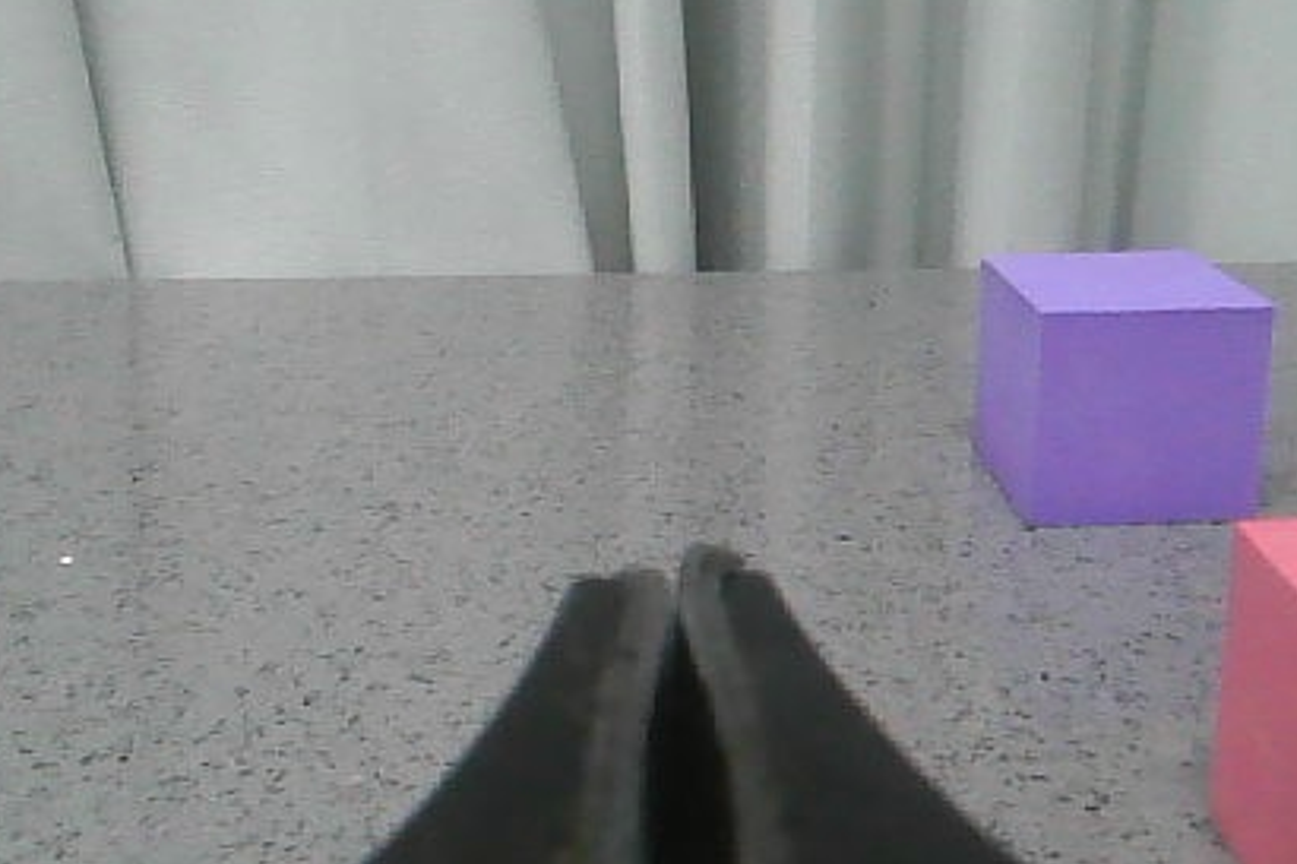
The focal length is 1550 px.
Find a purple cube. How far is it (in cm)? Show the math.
Location: (1124, 362)
Opposite edges: (979, 387), (1266, 387)
Apparent size = 1266 - 979 = 287 px
True size ≈ 7.9 cm
Distance = focal length · true size / apparent size = 1550 · 7.9 / 287 = 42.7 cm
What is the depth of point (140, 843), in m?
0.285
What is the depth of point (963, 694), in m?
0.330
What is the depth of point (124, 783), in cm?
30.4
